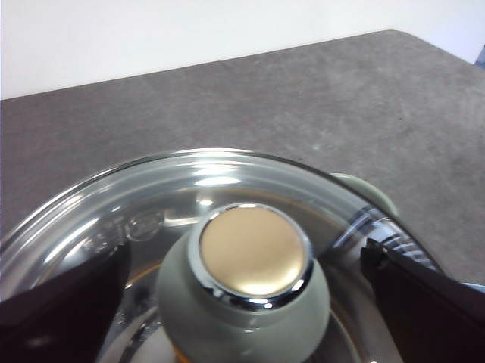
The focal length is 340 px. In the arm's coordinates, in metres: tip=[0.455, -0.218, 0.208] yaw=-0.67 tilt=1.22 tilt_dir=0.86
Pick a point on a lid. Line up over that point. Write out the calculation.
Lid: pixel (144, 202)
Spot straight below the gripper: (247, 251)
Error right in the image ~ -0.062 m
Error up in the image ~ 0.082 m
Image right, in the arm's axes = (cos(yaw), sin(yaw)) = (cos(-0.67), sin(-0.67)) = (0.784, -0.621)
Image up, in the arm's axes = (-sin(yaw), cos(yaw)) = (0.621, 0.784)
Move = error right * image right + error up * image up = -0.062 * (0.784, -0.621) + 0.082 * (0.621, 0.784) = (0.002, 0.103) m
New position = tip + move = (0.455, -0.218) + (0.002, 0.103) = (0.457, -0.115) m
Length of the move = sqrt(0.002**2 + 0.103**2) = 0.103 m
Lined up to begin with (within 0.02 m)? 0.103 >= 0.02, so no
